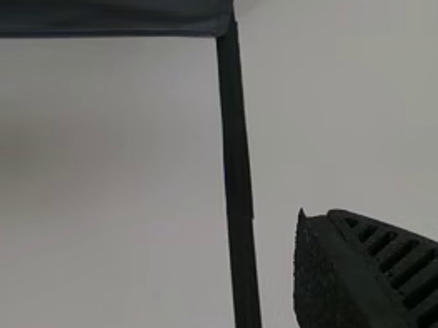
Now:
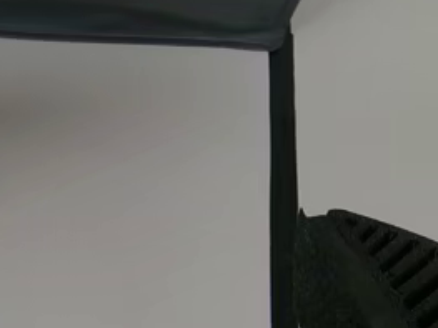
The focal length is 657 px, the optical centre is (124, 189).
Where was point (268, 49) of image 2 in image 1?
[215, 35]
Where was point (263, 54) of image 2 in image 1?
[211, 40]
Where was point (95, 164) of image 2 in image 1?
[61, 144]
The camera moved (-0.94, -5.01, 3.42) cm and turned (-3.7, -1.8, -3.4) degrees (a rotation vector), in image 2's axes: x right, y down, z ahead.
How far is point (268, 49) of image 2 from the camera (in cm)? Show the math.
In image 1: (215, 35)
Lens distortion: small
Corrected for the turn = (215, 35) rotated by (3.7, 1.8, 3.4) degrees = (248, -5)
Parallax in y = -5 - 49 = -54 px
Pixels from centre = -5 - 189 = -194 px
Depth = (focal length × move down - pixels from centre × move ahead) / parallax = (657 × (-5.01) - (-194) × 3.42) / (-54) = (-3291.57 - (-663.48)) / (-54) = -2628.09 / (-54) = 48.7 cm
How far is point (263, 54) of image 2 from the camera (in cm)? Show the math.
In image 1: (211, 40)
Lens distortion: small
Corrected for the turn = (211, 40) rotated by (3.7, 1.8, 3.4) degrees = (244, 0)
Parallax in y = 0 - 54 = -54 px
Pixels from centre = 0 - 189 = -189 px
Depth = (focal length × move down - pixels from centre × move ahead) / parallax = (657 × (-5.01) - (-189) × 3.42) / (-54) = (-3291.57 - (-646.38)) / (-54) = -2645.19 / (-54) = 49.0 cm
